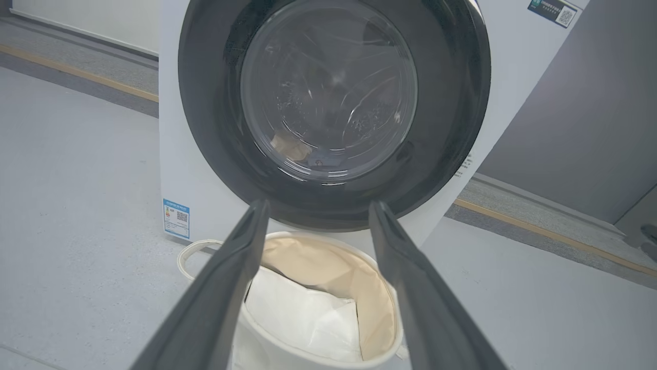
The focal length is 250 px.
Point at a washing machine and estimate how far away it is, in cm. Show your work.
Position in the image: (341, 102)
Edges: (159, 127), (505, 127)
Size in the image = 505 - 159 = 346 px
Real size ≈ 64.7 cm
Distance = focal length × real size / size in the image = 250 × 64.7 / 346 = 46.7 cm
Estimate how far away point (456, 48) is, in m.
0.33
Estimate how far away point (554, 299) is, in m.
0.97
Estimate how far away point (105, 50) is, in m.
1.22
